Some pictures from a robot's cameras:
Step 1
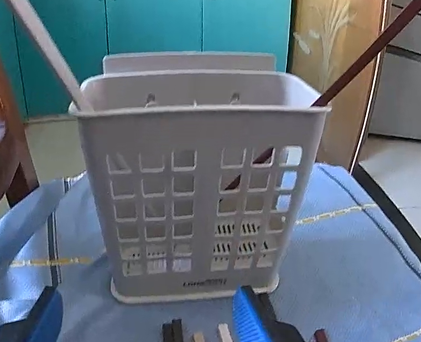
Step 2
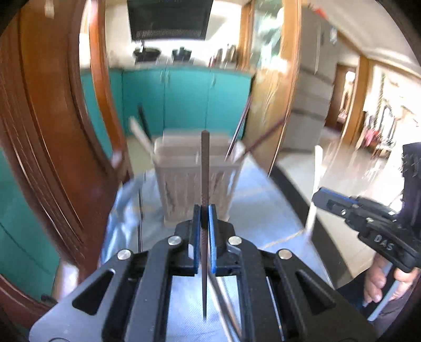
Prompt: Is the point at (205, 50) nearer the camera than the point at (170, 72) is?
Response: no

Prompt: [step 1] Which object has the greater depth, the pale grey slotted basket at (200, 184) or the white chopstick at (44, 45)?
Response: the pale grey slotted basket

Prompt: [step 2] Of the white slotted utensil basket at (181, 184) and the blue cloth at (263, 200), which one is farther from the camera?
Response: the blue cloth

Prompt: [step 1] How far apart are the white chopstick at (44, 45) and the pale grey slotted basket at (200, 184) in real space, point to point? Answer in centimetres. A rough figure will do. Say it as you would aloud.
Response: eleven centimetres

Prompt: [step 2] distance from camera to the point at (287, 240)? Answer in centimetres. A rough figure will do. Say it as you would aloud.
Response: twenty-nine centimetres

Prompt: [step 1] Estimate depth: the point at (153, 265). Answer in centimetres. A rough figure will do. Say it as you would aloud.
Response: twenty-three centimetres

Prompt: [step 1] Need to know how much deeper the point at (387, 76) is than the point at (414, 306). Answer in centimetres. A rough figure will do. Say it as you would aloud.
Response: one hundred twenty-eight centimetres

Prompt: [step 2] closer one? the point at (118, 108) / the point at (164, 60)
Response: the point at (118, 108)

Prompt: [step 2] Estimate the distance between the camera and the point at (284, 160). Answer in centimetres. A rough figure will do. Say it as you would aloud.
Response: one hundred fifty-five centimetres

